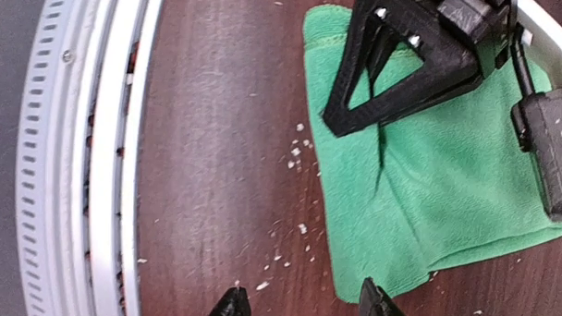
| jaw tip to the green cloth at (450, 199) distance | 4.7 in |
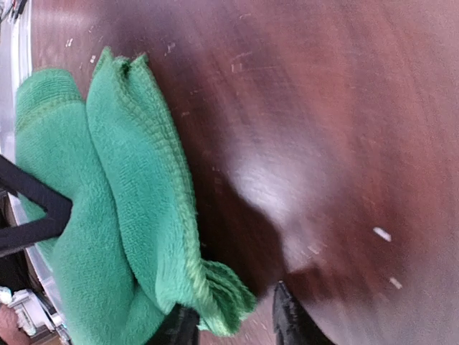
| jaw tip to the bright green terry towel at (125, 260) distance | 2.1 in |
